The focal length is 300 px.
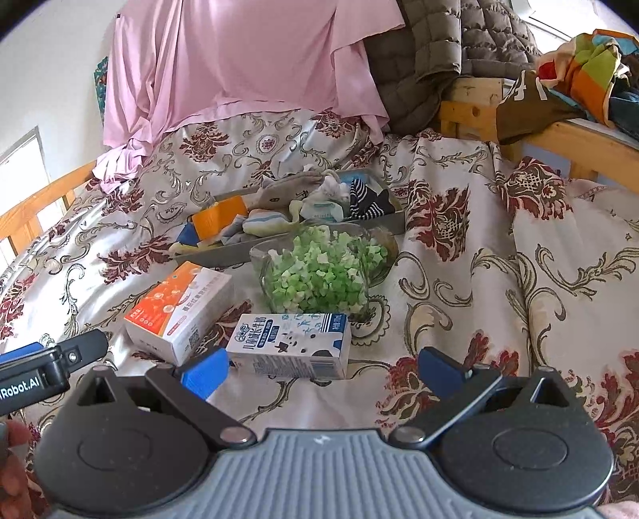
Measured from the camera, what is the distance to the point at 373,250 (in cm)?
33.4

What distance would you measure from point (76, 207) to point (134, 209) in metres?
0.226

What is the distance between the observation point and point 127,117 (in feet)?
2.967

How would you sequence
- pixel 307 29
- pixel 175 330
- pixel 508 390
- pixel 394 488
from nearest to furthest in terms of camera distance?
pixel 394 488 < pixel 508 390 < pixel 175 330 < pixel 307 29

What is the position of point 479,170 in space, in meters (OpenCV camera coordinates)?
(0.231, -0.159, 0.374)

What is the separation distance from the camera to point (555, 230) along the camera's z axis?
0.773 feet

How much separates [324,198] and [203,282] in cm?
20.7

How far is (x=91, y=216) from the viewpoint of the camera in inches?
19.67

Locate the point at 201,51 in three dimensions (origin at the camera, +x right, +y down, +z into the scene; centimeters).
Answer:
(-46.9, -87.1, 81.4)

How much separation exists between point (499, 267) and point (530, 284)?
0.036 meters

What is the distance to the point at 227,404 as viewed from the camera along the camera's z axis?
0.250m

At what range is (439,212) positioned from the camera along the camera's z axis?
428 millimetres

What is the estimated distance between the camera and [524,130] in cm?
37.9

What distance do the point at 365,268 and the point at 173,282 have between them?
0.232 metres

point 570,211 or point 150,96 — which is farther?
point 150,96

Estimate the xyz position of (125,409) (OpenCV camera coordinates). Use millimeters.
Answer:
(-49, 33, 56)

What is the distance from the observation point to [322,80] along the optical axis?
92.6 cm

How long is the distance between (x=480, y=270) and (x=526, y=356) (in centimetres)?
10.4

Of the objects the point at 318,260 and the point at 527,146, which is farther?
the point at 527,146

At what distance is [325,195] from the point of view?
0.415 metres

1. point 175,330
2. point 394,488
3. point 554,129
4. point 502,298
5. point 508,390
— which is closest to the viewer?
point 394,488

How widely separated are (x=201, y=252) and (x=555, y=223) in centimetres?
45.9

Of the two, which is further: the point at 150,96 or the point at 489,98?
the point at 150,96
